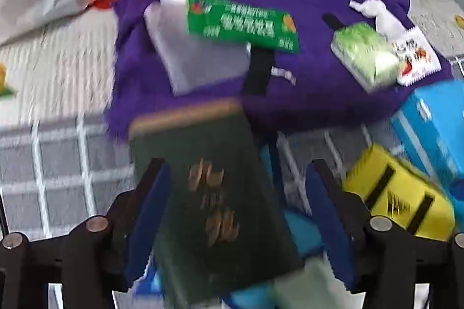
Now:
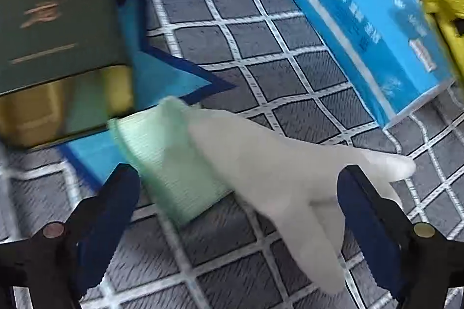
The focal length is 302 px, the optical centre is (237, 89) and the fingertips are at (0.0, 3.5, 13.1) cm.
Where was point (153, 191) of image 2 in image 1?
out of view
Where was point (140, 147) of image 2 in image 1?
[290, 298]
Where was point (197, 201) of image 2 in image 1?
out of view
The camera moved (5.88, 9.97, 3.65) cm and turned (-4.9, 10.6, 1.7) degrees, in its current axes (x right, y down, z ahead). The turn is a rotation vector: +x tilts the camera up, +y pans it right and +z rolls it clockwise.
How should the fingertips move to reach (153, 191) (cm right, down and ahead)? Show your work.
In image 1: out of view, so can't triangulate
Depth by eye ≈ 14.3 cm
Right of the camera ≈ -4.3 cm
Down from the camera ≈ 5.2 cm
Offset = (right, down, depth) - fingertips = (-4.3, 5.2, 14.3) - (0.0, 3.5, 13.1) = (-4.3, 1.7, 1.2) cm
Between the fingers? no
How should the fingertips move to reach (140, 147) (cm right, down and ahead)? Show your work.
In image 1: (290, 298)
Lens distortion: too large to triangulate
Depth by eye ≈ 15.3 cm
Right of the camera ≈ -5.2 cm
Down from the camera ≈ 3.1 cm
Offset = (right, down, depth) - fingertips = (-5.2, 3.1, 15.3) - (0.0, 3.5, 13.1) = (-5.2, -0.4, 2.2) cm
Between the fingers? no
